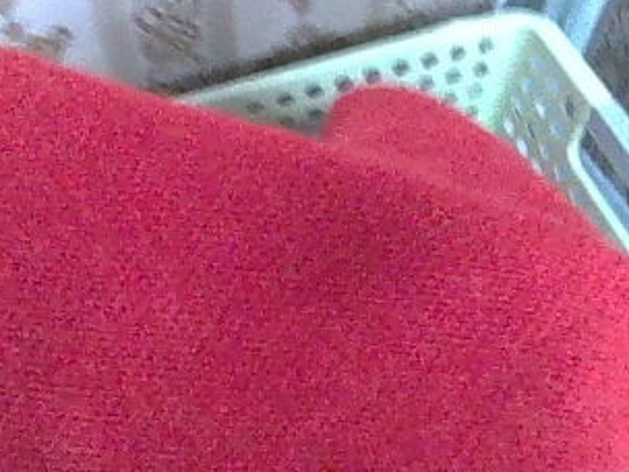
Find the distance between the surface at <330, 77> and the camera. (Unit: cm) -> 42.4 cm.
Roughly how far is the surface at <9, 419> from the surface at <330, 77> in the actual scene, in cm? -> 37.0 cm.
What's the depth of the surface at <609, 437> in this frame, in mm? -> 69 mm.
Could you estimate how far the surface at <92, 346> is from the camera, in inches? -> 2.8 in.
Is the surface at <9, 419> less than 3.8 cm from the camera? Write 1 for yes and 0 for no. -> 0
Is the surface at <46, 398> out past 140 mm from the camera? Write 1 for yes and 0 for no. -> 0
